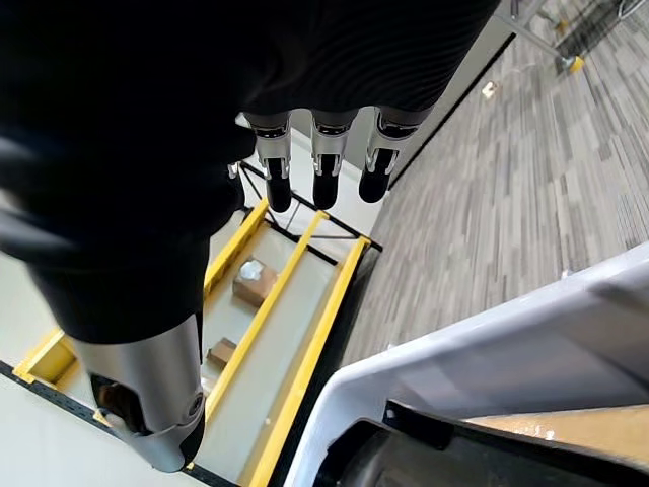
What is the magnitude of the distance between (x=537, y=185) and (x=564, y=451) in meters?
1.016

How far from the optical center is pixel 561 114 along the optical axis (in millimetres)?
980

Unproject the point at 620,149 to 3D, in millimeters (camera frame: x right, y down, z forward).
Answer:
(761, -268, 776)

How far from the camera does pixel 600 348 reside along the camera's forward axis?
14.2cm

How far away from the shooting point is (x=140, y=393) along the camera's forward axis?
7.2 centimetres

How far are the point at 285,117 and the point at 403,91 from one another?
0.064 m

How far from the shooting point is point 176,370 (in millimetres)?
74

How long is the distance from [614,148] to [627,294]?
37.99 inches

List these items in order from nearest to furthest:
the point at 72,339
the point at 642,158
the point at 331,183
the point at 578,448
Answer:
the point at 72,339
the point at 578,448
the point at 331,183
the point at 642,158

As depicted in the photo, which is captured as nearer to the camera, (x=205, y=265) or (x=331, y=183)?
(x=205, y=265)

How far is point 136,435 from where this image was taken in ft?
0.249

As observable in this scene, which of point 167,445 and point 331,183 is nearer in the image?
point 167,445

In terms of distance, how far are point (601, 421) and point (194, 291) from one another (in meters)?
0.172

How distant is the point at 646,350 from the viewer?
13.1 cm

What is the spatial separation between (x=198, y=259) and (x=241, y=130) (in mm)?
27

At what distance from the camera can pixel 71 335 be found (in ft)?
0.210

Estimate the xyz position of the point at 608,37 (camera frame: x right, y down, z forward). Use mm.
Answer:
(921, -682, 957)

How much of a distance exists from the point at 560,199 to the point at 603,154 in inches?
5.57

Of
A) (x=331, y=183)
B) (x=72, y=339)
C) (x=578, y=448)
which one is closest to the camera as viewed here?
(x=72, y=339)

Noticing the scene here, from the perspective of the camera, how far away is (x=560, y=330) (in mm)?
149

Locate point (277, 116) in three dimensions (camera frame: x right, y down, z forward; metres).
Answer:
(-0.013, -0.058, 0.129)

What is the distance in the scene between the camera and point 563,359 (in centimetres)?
15.5
